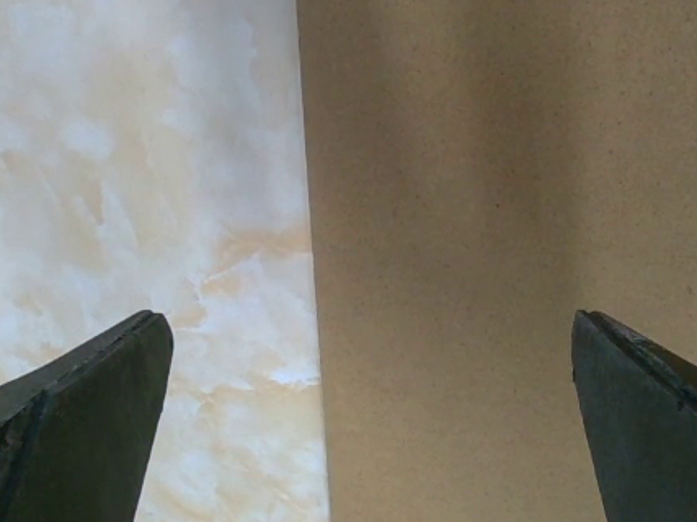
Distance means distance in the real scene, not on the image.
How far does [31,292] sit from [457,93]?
0.166 metres

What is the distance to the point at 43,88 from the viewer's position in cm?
20.9

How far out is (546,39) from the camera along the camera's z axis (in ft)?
0.493

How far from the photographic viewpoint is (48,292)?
0.243 m

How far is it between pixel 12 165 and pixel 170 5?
0.083m

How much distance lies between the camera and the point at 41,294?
245 mm

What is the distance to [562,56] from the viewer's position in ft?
0.493

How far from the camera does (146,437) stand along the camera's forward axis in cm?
13.4

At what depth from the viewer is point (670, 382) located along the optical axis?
99 millimetres

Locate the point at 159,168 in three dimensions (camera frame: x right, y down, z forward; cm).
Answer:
(-5.5, -2.7, 20.5)

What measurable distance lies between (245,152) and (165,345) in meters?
0.067

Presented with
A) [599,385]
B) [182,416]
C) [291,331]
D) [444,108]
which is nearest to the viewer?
[599,385]

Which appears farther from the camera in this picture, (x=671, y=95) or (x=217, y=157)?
(x=217, y=157)

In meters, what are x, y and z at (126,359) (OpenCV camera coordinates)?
(-0.038, 0.017, 0.122)

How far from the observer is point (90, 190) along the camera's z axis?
0.218m

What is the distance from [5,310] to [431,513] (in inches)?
6.45

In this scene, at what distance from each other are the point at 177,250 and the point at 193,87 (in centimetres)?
5.1

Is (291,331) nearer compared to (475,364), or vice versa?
(475,364)

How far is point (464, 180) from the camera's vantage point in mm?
171

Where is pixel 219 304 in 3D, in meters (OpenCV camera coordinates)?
(-0.039, 0.013, 0.217)

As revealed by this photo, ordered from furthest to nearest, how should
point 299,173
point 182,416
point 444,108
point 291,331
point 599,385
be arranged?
point 182,416
point 291,331
point 299,173
point 444,108
point 599,385

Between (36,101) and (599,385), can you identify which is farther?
(36,101)

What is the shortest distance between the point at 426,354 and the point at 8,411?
124 millimetres
